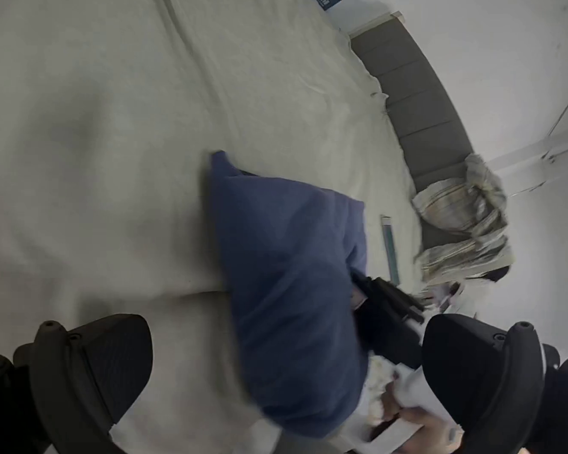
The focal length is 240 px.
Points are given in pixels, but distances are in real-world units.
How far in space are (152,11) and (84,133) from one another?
0.127 metres

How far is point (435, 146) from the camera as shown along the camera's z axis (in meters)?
0.699

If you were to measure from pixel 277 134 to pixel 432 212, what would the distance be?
2.121 feet

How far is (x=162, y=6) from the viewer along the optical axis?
130 millimetres

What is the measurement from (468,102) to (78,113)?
8.266 feet

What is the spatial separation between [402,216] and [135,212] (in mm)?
661

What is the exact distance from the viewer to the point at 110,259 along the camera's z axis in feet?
0.328

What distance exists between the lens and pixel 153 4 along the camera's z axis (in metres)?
0.123

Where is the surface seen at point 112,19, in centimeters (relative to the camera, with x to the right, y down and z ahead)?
(-12.1, -13.7, 9.6)

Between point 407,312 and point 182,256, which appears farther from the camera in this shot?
point 407,312

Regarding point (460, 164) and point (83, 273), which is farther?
point (460, 164)

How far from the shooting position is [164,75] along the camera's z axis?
135 mm

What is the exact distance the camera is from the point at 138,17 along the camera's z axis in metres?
0.113

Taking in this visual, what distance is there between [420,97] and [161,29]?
2.998 ft

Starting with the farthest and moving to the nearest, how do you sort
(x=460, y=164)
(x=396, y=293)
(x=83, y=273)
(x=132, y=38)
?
(x=460, y=164)
(x=396, y=293)
(x=132, y=38)
(x=83, y=273)

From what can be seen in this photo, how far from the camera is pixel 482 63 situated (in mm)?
1094

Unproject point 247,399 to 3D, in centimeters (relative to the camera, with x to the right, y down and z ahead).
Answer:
(-2.7, 12.8, 15.2)

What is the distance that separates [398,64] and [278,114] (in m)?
0.896

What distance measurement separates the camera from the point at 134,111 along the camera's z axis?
11.6 centimetres

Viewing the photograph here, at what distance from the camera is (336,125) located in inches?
14.87

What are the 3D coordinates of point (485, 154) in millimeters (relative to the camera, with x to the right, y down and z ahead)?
(2916, -951, 2619)

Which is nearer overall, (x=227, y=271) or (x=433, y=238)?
(x=227, y=271)

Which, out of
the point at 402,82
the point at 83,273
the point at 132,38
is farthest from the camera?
the point at 402,82
